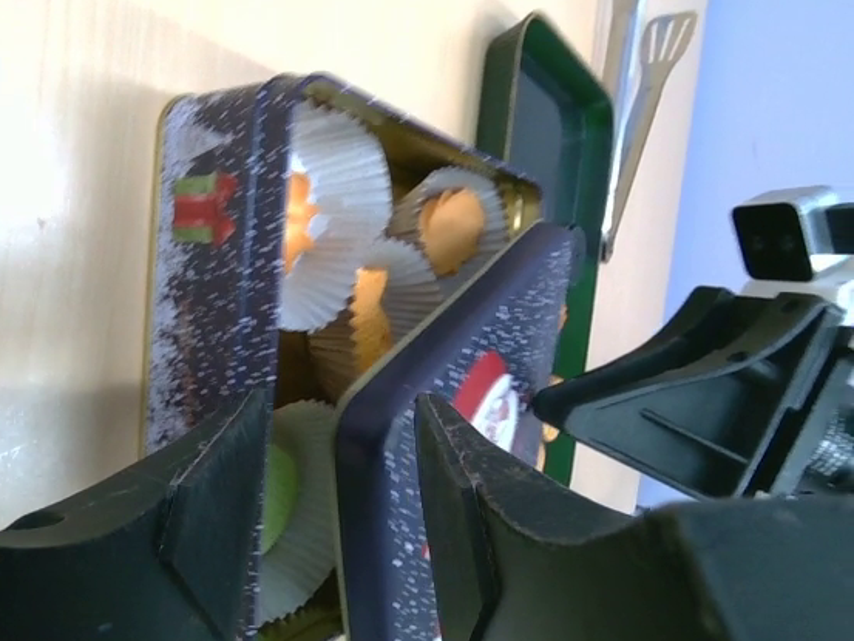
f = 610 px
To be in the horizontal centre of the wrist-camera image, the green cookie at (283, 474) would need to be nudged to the right.
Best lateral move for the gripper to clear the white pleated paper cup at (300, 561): right.
